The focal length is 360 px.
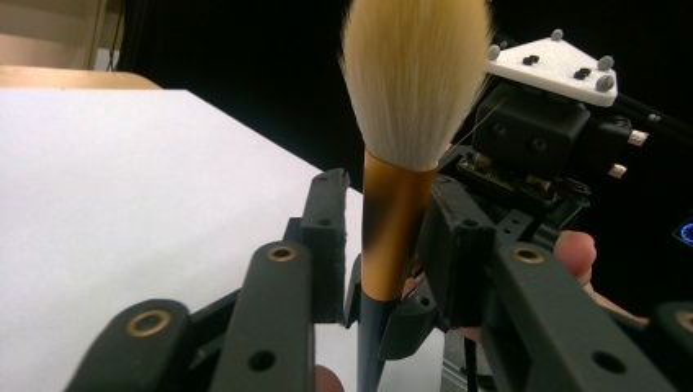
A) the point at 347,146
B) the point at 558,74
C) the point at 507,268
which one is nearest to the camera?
the point at 507,268

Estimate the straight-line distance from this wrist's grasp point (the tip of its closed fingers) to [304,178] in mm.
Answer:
386

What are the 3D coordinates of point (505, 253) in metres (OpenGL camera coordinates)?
(0.032, -0.012, -0.071)

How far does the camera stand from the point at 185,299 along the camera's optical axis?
0.24 m

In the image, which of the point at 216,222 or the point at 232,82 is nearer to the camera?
the point at 216,222

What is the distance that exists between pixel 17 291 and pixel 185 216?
130 mm

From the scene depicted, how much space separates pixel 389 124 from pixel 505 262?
0.04 m

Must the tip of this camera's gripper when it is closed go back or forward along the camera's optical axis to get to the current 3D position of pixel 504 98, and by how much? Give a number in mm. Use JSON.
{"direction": "forward", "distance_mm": 44}

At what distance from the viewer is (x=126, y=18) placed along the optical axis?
1330 mm

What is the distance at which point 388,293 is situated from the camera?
0.10m

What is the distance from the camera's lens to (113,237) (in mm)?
260

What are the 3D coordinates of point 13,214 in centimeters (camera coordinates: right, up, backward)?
(-22.4, -1.3, -23.7)

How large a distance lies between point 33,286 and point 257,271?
0.713 ft

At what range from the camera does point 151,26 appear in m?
1.29

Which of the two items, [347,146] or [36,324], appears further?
[347,146]

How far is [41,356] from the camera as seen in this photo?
0.18 metres

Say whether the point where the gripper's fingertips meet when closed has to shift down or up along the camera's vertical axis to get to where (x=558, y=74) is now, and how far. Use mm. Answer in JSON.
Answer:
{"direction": "up", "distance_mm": 51}

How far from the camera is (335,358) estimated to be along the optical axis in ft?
0.84

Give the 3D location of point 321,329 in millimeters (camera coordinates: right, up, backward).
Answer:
(-20, -103, -275)

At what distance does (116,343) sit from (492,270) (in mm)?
68

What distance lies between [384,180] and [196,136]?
43.3 cm

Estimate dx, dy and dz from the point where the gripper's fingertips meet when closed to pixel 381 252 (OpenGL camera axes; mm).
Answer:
(-1, -13, 19)

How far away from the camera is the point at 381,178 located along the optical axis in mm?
82

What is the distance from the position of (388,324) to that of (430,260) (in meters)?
0.04

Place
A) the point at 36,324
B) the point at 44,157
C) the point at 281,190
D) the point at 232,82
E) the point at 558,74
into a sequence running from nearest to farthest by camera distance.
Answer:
1. the point at 558,74
2. the point at 36,324
3. the point at 44,157
4. the point at 281,190
5. the point at 232,82

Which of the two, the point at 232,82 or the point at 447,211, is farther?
the point at 232,82

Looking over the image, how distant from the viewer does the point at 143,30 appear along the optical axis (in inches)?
51.76
